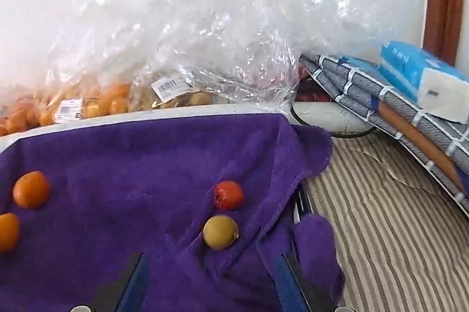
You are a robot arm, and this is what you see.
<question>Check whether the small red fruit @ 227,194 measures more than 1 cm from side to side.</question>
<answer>Yes</answer>
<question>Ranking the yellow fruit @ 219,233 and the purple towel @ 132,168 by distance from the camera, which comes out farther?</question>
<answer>The purple towel</answer>
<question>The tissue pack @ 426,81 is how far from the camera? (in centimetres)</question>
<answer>23.1 cm</answer>
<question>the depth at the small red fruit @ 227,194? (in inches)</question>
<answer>8.5 in</answer>
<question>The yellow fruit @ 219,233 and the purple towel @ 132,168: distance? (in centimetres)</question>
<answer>12.9 cm</answer>
